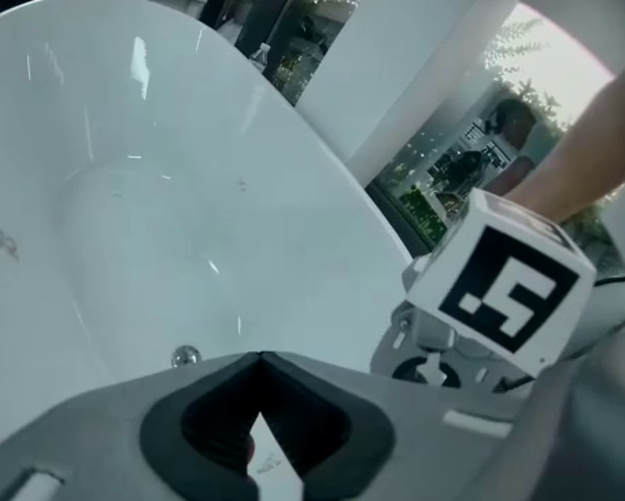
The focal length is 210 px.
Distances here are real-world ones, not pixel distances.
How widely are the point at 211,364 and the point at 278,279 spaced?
39.7cm

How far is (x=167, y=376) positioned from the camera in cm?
6.1

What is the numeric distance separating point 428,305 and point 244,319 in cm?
47.0

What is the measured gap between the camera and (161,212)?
0.522 meters

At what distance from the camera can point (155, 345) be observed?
1.189 ft

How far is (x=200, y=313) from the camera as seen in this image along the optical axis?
459mm

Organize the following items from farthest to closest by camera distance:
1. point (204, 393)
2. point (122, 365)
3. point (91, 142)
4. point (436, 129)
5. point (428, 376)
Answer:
point (436, 129) → point (91, 142) → point (122, 365) → point (428, 376) → point (204, 393)

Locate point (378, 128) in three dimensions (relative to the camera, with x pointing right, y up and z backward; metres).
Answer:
(0.136, 0.231, -0.373)

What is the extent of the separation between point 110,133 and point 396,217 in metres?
0.973

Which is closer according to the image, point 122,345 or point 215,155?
point 122,345

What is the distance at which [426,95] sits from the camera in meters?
0.361

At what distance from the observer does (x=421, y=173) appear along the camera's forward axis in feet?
2.414

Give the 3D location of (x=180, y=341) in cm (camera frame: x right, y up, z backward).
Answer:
(-30.6, -22.1, -40.0)

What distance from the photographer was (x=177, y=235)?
1.708ft

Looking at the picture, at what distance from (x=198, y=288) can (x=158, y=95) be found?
0.642 m

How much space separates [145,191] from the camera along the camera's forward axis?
520 mm

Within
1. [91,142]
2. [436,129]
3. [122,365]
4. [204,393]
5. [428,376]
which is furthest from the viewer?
[436,129]

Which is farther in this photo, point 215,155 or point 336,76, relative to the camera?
point 215,155

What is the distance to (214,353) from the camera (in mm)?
432

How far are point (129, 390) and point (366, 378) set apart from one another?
92mm

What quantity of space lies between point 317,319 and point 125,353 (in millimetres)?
443

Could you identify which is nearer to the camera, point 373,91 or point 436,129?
point 373,91

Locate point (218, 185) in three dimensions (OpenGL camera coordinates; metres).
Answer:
(-0.258, 0.187, -0.529)
